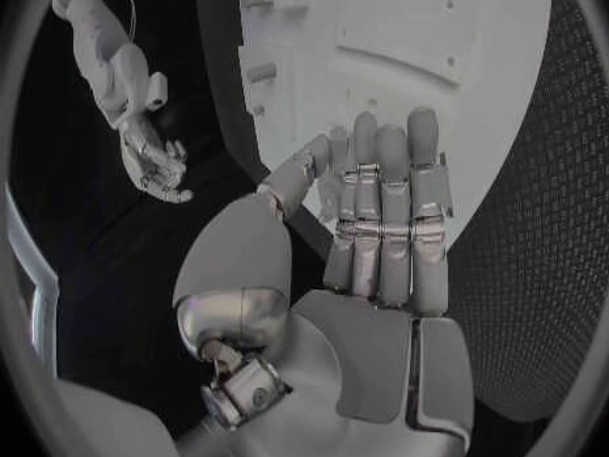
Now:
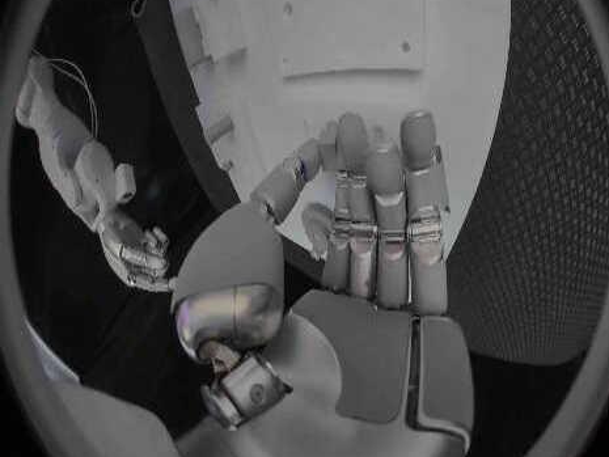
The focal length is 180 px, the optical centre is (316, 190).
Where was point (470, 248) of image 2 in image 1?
[464, 259]
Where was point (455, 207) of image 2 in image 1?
[458, 210]
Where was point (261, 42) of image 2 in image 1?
[324, 8]
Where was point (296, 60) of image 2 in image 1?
[355, 36]
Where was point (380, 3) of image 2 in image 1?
[439, 18]
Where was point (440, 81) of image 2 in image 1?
[471, 101]
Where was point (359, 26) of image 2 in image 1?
[417, 30]
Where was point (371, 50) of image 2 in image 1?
[422, 52]
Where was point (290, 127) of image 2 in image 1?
[331, 92]
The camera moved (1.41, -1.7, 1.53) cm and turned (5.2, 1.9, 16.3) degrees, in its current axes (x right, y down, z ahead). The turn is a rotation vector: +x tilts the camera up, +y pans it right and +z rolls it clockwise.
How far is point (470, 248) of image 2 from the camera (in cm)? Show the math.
Match in image 1: (464, 259)
Lens distortion: too large to triangulate
Depth by eye ≈ 12.3 cm
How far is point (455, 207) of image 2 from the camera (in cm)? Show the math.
Match in image 1: (458, 210)
Lens distortion: too large to triangulate
Depth by eye ≈ 11.6 cm
